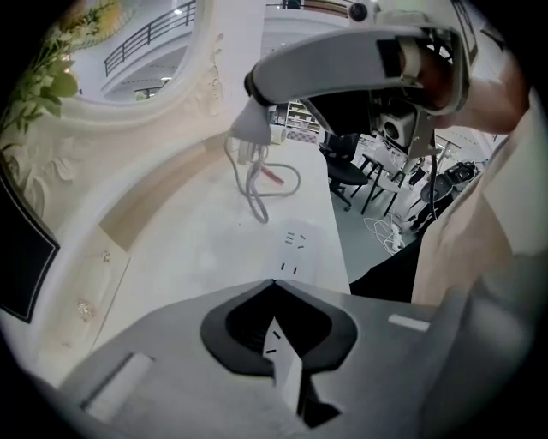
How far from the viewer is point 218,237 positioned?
6.86 inches

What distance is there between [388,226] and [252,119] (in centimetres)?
203.0

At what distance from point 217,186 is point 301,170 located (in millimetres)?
236

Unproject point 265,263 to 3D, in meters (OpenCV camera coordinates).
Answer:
(-0.012, 0.057, 0.155)

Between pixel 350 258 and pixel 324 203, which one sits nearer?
pixel 324 203

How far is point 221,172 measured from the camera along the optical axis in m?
0.300

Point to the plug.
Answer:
[244, 153]

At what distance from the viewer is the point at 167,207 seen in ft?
0.662

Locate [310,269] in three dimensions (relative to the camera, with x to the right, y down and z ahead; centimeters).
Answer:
(4.5, 6.6, 15.4)

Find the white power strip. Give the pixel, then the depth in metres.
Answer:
(295, 249), 0.174 metres

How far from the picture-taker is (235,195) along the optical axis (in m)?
0.244

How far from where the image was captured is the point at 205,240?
169 mm

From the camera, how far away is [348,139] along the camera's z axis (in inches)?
50.90

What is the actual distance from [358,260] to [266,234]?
3.966 feet

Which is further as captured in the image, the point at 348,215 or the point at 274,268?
the point at 348,215

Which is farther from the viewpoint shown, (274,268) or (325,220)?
(325,220)

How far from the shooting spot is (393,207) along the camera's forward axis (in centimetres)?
169.0

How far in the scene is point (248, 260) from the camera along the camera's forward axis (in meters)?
0.158

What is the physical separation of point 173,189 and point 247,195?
171mm
